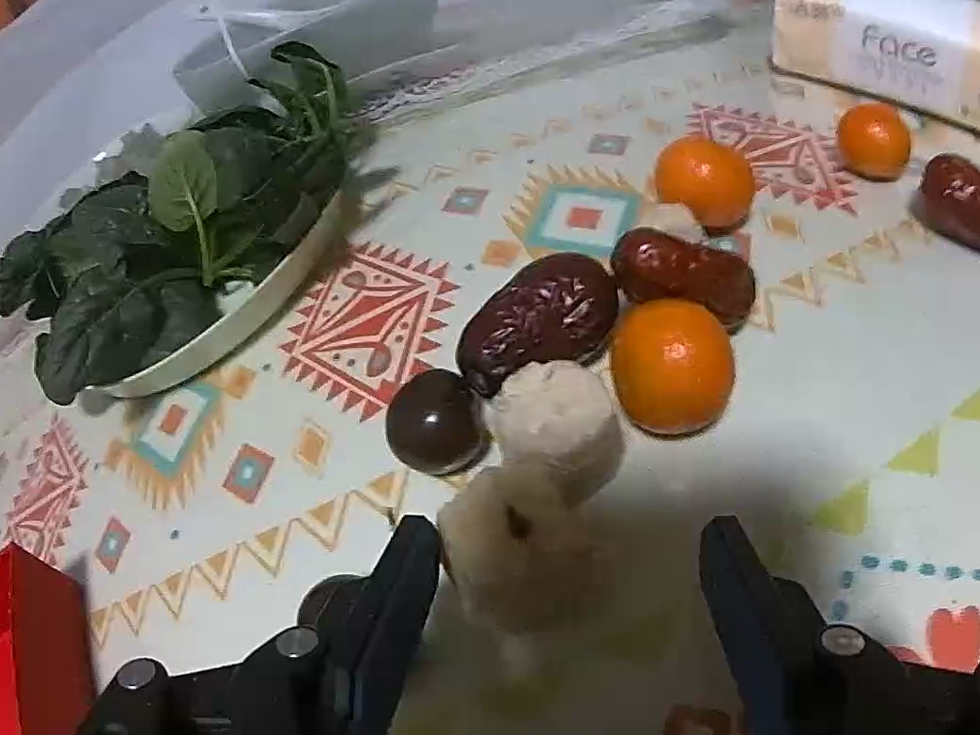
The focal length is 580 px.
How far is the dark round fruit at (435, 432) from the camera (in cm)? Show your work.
Real size ~ 2.8 cm
Opposite edges: (421, 373), (445, 474)
Size in pixels = sqrt((445 - 421)**2 + (474 - 373)**2) = 104 px
Depth = focal length * real size / size in pixels = 580 * 2.8 / 104 = 15.6 cm
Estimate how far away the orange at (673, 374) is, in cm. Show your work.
Real size ~ 3.4 cm
Opposite edges: (661, 300), (684, 433)
Size in pixels = sqrt((684 - 661)**2 + (433 - 300)**2) = 135 px
Depth = focal length * real size / size in pixels = 580 * 3.4 / 135 = 14.6 cm
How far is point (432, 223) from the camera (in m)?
0.235
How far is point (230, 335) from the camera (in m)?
0.197
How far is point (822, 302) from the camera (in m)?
0.178
